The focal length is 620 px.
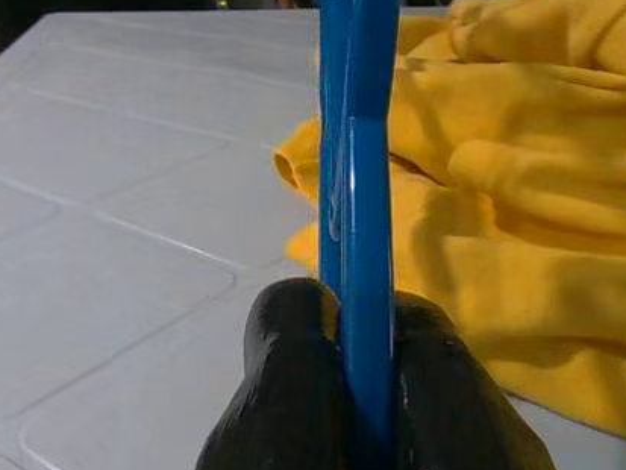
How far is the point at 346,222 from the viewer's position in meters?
0.075

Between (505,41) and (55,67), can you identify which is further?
(55,67)

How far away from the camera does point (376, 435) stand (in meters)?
0.066

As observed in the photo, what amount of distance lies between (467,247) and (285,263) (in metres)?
0.080

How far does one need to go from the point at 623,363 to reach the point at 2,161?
319mm

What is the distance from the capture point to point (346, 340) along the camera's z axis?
70 millimetres

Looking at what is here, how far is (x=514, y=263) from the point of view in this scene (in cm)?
18.6

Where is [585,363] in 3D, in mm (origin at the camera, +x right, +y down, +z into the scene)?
(78, 37, 175)

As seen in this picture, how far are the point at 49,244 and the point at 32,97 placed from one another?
0.718ft

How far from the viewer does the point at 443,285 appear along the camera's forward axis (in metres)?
0.190

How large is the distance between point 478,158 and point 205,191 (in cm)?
14.5

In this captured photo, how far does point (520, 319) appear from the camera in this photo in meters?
0.176

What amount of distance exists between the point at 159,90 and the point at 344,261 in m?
0.412

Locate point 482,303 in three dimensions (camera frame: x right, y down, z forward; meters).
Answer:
(0.050, 0.021, 0.183)

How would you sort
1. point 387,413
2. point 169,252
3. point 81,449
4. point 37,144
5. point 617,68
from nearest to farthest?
point 387,413, point 81,449, point 617,68, point 169,252, point 37,144

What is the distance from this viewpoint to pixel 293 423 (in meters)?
0.061

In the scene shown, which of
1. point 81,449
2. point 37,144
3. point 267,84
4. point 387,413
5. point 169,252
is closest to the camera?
point 387,413

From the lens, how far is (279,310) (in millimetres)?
84

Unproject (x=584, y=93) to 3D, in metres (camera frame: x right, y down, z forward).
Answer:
(0.087, -0.045, 0.203)

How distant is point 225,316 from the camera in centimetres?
22.0

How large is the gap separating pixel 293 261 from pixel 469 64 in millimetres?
100

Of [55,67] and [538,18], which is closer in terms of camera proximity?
[538,18]

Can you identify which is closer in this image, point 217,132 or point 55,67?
point 217,132
